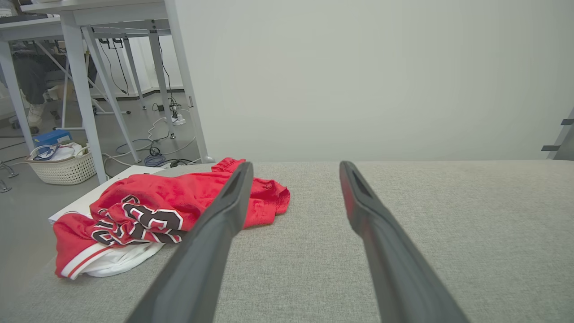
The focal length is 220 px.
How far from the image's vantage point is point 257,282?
240mm

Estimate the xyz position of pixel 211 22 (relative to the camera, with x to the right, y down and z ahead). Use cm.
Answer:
(-19.8, -35.1, 57.2)

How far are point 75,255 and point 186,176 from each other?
6.23 inches

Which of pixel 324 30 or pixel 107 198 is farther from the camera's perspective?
pixel 324 30

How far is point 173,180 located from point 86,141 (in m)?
1.348

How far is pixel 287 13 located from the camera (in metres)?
0.551

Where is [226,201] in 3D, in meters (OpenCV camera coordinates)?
(-0.022, 0.017, 0.079)

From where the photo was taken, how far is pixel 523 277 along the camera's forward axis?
225 millimetres

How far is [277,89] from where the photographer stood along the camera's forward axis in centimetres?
64.6

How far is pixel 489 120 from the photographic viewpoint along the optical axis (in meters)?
0.647

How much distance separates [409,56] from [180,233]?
66.5 cm

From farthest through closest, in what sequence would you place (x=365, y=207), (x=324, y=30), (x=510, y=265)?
(x=324, y=30) → (x=510, y=265) → (x=365, y=207)

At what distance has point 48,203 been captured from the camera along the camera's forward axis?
0.962 metres

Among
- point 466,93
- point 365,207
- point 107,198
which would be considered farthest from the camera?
point 466,93

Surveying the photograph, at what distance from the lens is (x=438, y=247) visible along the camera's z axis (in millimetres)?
266

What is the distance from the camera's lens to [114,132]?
1775 millimetres

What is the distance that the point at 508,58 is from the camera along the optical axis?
56.3 centimetres

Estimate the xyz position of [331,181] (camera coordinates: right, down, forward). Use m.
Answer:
(0.083, 0.050, 0.401)

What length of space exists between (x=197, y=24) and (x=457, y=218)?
71.0 cm

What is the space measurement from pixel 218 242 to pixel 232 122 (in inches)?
26.48

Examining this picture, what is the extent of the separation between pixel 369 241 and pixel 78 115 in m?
2.722

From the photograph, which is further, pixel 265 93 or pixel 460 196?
pixel 265 93

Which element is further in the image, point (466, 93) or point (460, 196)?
point (466, 93)
